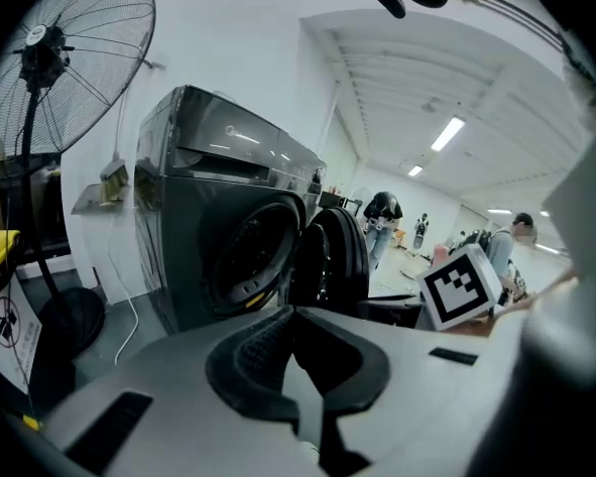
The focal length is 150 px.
sensor-to-spot at [350, 160] distance: 417.9 cm.
line length the spot at [350, 160] to the spot at [281, 254]: 458.7 cm.
distance camera to the spot at [412, 184]: 466.0 cm.
